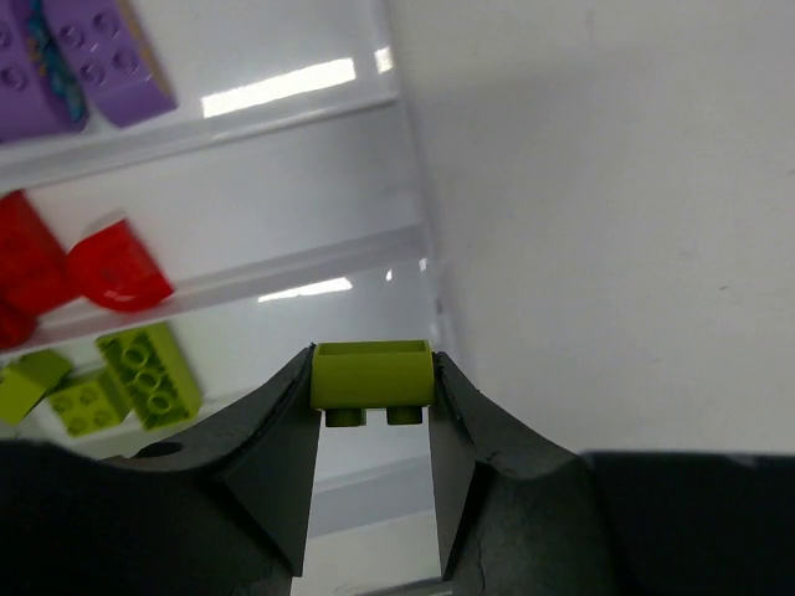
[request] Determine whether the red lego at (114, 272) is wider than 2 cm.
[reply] Yes.
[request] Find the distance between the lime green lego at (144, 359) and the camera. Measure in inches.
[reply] 10.8 in.
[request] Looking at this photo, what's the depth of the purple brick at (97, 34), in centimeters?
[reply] 21.7 cm.
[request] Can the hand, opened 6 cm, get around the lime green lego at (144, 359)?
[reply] Yes.
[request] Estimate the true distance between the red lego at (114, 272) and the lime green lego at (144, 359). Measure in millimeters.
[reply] 51 mm.
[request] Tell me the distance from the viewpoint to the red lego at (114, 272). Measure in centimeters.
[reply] 26.1 cm.
